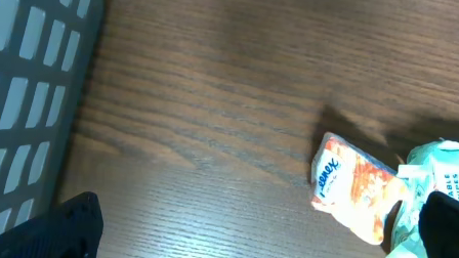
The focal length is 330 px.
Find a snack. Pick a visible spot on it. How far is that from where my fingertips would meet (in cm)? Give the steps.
Where the fingertips would meet: at (256, 210), depth ~ 9.5 cm
Snack: at (361, 189), depth ~ 21.6 cm
Ahead = object depth - fingertip depth = 21.6 - 9.5 = 12.1 cm
Right of the fingertips ~ 6.7 cm
Down from the fingertips ~ 2.9 cm
Total distance = sqrt(ahead**2 + right**2 + down**2) = sqrt(12.1**2 + 6.7**2 + 2.9**2) = 14.1 cm
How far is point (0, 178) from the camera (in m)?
0.172
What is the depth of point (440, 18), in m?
0.271
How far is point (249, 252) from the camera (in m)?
0.250
